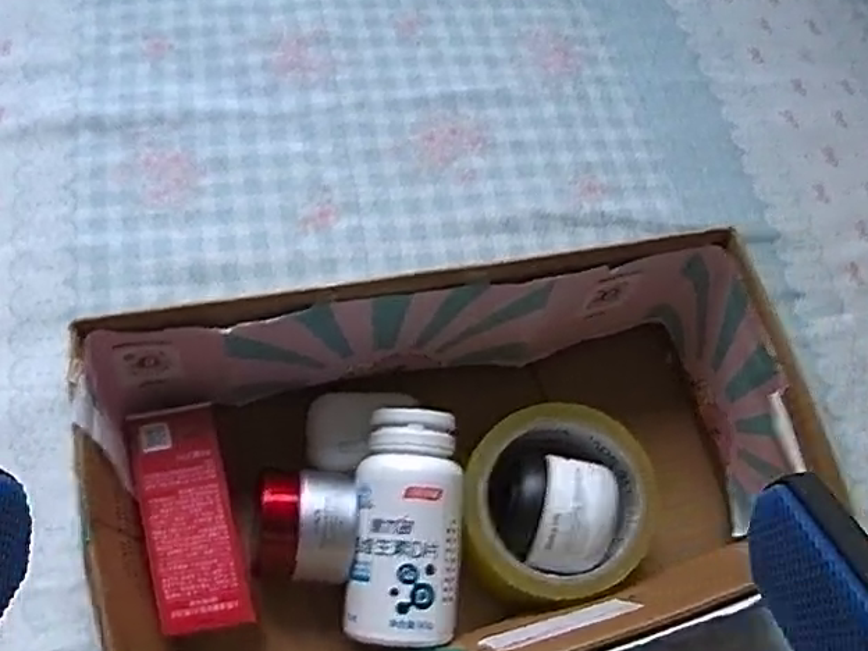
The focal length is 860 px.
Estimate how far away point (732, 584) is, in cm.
31.3
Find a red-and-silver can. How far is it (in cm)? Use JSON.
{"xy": [303, 526], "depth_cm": 35.1}
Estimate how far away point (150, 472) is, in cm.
36.6
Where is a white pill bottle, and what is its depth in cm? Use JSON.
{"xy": [404, 544], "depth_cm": 35.0}
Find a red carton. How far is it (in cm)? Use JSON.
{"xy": [192, 516], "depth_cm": 35.7}
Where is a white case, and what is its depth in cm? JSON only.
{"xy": [338, 429], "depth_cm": 41.3}
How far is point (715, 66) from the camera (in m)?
0.58
